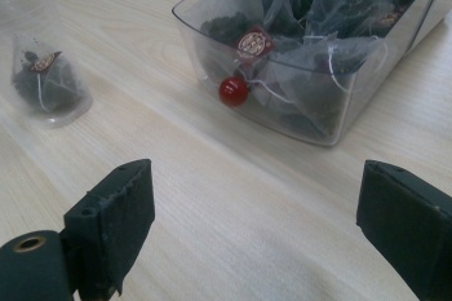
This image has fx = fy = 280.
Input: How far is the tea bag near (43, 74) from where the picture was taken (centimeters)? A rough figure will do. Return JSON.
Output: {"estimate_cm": 18}
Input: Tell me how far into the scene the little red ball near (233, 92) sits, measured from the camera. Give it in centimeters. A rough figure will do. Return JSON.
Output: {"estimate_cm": 16}
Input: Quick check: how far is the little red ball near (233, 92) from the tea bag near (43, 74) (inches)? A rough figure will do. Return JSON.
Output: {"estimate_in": 5}
